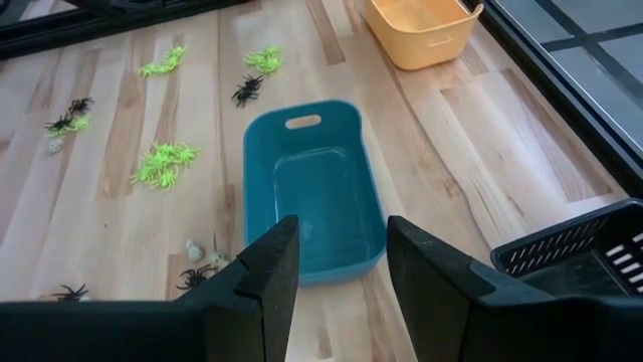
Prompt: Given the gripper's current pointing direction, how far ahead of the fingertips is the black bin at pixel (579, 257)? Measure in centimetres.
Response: 11.3

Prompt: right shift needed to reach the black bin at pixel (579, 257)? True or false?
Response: true

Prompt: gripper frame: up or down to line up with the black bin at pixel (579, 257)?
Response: down

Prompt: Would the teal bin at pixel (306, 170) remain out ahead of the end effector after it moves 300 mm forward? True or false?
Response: false

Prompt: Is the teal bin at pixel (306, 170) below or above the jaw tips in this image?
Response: above

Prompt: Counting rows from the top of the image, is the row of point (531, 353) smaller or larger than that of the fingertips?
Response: larger

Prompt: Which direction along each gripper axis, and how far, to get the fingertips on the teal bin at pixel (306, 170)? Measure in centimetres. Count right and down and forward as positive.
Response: -2.3, 5.0, 21.0

